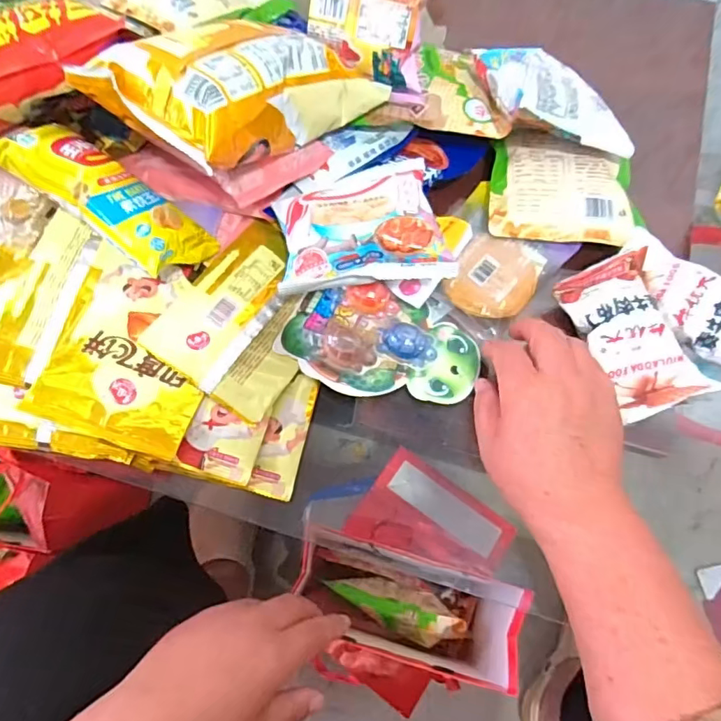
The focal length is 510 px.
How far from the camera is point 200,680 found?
0.294m

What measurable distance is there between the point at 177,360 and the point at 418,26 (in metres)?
0.310

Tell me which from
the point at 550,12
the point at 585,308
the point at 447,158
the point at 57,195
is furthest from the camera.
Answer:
the point at 550,12

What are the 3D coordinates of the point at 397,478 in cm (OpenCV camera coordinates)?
(5.0, 15.9, 68.9)

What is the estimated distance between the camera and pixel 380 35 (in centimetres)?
39.7

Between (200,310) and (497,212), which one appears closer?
(200,310)

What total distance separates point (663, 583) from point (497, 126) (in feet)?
1.172

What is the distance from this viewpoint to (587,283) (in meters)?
0.407

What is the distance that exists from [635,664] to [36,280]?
1.503 feet

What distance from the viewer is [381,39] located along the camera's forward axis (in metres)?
0.398

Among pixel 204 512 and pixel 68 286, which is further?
pixel 204 512

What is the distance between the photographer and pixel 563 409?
0.324 metres

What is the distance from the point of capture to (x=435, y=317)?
1.389 ft

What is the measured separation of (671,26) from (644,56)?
4.9 cm

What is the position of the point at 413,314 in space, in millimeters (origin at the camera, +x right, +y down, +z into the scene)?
(43, -38, 419)

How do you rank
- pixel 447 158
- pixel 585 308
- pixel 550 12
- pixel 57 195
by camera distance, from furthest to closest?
pixel 550 12 → pixel 447 158 → pixel 585 308 → pixel 57 195

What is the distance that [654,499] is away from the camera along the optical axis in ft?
2.703

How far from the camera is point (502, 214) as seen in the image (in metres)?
0.422

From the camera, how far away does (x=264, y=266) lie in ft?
1.334

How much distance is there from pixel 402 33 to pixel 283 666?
0.456 metres

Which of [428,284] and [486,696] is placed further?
[486,696]

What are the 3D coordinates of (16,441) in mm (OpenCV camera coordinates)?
(-253, 60, 376)

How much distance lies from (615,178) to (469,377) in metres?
0.220
